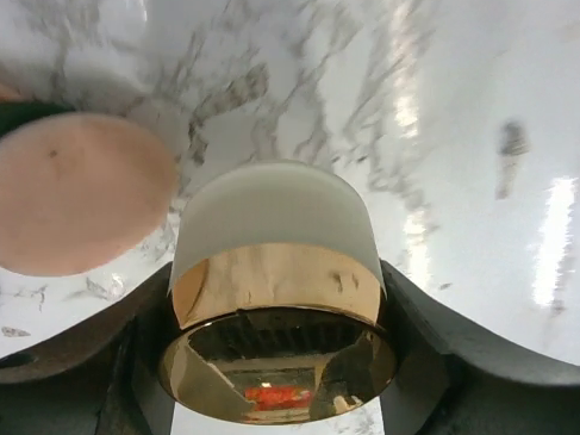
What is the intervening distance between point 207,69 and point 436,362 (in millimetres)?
102

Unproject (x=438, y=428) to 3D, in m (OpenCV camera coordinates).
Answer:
(0.025, 0.036, 0.079)

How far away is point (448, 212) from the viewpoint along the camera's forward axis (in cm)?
17.9

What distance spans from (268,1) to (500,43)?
2.78 inches

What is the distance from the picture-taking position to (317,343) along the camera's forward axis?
10.1 centimetres

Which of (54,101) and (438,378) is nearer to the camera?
(438,378)

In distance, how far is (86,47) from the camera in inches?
5.15

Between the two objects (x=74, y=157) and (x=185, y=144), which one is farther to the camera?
(x=185, y=144)

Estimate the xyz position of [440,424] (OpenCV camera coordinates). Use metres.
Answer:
(0.025, 0.035, 0.079)

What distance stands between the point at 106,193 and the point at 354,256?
0.245 feet

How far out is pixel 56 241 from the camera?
0.137 meters

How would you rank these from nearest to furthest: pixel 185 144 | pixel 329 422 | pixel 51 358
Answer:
1. pixel 51 358
2. pixel 185 144
3. pixel 329 422

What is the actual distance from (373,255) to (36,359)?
3.06 inches

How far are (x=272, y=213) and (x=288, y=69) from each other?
55 mm

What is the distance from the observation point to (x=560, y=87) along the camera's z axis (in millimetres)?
150

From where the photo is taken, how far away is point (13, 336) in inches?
8.09

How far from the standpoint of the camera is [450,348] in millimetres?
81

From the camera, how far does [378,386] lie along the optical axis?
0.372ft

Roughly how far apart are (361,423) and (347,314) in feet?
0.688

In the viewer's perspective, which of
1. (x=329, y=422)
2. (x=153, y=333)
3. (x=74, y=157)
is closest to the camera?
(x=153, y=333)

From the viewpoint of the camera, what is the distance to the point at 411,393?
96mm

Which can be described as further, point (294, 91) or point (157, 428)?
point (294, 91)

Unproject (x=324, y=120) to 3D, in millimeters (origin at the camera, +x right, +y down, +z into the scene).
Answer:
(11, -31, 151)
